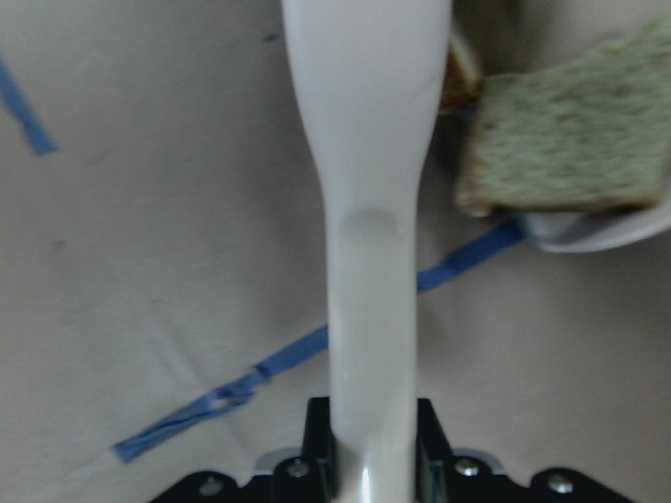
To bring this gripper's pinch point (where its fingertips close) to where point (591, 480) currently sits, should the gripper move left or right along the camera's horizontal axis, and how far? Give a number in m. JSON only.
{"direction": "right", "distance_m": 0.043}

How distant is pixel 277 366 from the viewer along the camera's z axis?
219mm

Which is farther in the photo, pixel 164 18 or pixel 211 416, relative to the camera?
pixel 211 416

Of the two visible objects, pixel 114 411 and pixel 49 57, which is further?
pixel 114 411

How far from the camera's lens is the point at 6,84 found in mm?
212

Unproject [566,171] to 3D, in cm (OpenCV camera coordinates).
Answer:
(7.2, -2.6, 15.4)

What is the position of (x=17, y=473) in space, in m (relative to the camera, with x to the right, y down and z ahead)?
(-0.160, 0.110, 0.241)

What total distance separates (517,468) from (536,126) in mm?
149

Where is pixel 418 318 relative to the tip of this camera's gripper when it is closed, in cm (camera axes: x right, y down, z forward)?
(2.2, -3.0, 4.9)

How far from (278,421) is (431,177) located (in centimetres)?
12.9

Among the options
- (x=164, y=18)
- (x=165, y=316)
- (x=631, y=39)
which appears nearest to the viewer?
(x=631, y=39)

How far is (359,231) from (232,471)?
0.151m

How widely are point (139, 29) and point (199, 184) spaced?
0.067m

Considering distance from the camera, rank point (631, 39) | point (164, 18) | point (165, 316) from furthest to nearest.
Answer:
point (165, 316) > point (164, 18) > point (631, 39)

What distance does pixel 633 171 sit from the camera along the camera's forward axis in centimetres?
15.0

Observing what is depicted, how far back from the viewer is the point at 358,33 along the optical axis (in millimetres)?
132

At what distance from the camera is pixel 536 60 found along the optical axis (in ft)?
0.605

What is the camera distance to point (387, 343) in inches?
5.45

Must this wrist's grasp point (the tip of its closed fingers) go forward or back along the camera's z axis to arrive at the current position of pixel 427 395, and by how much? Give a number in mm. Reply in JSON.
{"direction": "forward", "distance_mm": 54}

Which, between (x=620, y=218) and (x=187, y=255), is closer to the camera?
(x=620, y=218)

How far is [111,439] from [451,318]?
17.1 centimetres

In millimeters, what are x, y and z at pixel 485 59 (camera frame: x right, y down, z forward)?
(51, -68, 169)

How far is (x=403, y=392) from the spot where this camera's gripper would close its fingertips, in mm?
28

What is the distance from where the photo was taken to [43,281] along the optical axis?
224mm

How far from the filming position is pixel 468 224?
0.658 feet

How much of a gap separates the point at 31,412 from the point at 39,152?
125mm

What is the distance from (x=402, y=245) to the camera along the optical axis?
0.141 m
